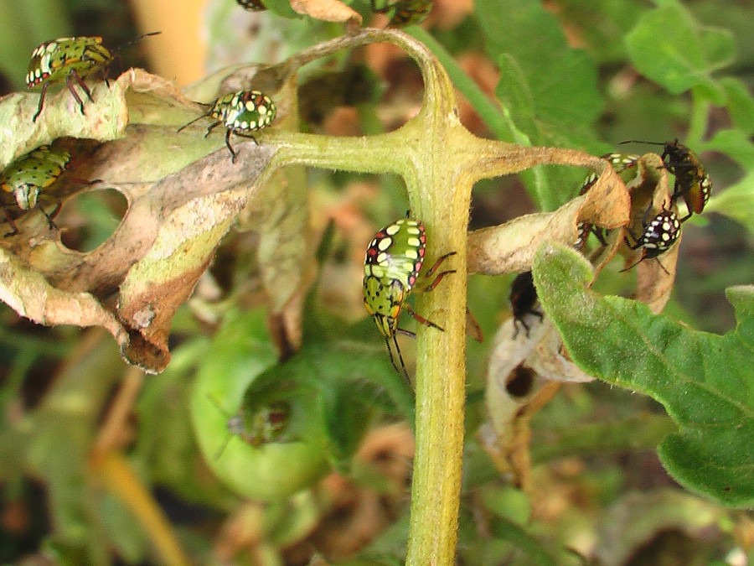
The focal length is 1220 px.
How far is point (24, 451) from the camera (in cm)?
19.2
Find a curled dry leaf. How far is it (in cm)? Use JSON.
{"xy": [521, 391], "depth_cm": 11.9}
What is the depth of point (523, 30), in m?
0.144
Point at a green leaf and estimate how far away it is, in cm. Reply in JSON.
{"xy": [346, 388], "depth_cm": 13.2}
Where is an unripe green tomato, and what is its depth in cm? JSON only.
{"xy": [226, 401], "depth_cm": 14.3}
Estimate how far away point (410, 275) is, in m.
0.109
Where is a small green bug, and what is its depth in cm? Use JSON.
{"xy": [397, 279], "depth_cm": 11.0}
